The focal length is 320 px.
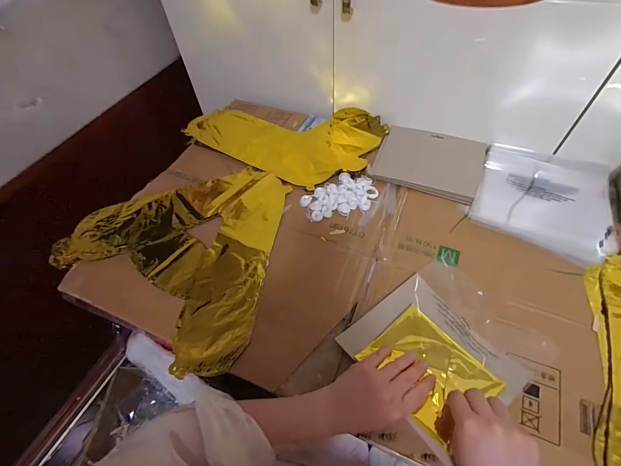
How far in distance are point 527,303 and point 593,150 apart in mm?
344

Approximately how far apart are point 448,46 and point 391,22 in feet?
0.37

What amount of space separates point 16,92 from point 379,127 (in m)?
0.80

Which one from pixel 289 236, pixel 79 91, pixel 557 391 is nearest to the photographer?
pixel 557 391

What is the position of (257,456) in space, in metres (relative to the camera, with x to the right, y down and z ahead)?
(-0.059, 0.247, 0.360)

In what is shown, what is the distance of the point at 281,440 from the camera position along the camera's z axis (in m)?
0.38

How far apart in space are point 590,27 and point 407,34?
0.27 metres

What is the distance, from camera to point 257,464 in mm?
360

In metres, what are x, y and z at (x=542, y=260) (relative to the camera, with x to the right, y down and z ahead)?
(0.366, 0.044, 0.514)

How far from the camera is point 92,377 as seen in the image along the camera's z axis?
3.773 ft

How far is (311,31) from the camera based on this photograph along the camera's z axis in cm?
69.6

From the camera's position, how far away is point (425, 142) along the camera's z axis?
0.67 meters

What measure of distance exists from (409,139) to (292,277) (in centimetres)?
39.1

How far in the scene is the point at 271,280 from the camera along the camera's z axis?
0.52 m

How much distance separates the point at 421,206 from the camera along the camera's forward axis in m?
0.59

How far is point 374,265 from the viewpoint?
0.53 meters

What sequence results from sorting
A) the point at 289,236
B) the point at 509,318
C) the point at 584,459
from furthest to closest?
the point at 289,236
the point at 509,318
the point at 584,459

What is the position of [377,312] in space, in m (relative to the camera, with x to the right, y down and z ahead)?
(0.099, 0.117, 0.479)

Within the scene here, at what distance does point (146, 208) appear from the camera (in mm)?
615

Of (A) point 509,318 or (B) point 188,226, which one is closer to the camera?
(A) point 509,318

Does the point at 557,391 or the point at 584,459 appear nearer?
the point at 584,459

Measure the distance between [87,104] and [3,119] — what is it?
235 millimetres

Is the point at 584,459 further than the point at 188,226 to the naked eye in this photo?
No
